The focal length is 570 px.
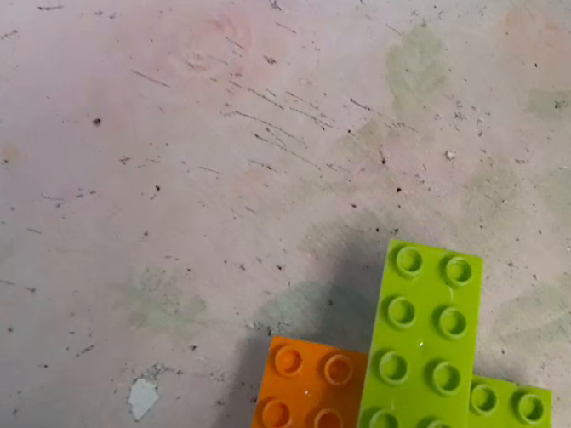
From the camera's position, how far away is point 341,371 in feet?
0.596

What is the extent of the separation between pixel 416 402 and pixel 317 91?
0.440ft

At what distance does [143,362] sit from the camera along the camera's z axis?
210mm

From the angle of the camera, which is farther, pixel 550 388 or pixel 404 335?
pixel 550 388

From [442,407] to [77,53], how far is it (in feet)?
0.658

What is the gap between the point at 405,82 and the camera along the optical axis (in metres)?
0.245

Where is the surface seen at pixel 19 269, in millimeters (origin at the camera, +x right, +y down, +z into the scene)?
(-90, 19, 228)

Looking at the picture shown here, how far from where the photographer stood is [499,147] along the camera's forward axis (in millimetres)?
230

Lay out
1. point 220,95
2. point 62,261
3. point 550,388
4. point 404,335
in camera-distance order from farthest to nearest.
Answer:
point 220,95 > point 62,261 > point 550,388 > point 404,335

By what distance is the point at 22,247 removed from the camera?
231 millimetres

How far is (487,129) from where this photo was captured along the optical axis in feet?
0.767

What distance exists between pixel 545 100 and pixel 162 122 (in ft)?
0.534

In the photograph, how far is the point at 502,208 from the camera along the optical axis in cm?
22.0

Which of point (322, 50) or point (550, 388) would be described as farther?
point (322, 50)

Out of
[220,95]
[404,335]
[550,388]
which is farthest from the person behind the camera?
[220,95]

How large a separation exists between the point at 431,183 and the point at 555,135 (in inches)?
2.40

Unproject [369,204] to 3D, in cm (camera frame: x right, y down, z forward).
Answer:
(3.5, -0.3, 22.5)

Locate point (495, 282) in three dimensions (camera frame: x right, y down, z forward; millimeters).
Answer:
(81, 25, 208)

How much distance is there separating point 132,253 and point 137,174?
3.0 centimetres

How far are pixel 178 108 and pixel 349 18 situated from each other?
3.31 inches

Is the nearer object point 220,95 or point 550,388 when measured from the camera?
point 550,388

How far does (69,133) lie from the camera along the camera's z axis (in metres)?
0.248

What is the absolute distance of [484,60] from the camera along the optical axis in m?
0.248
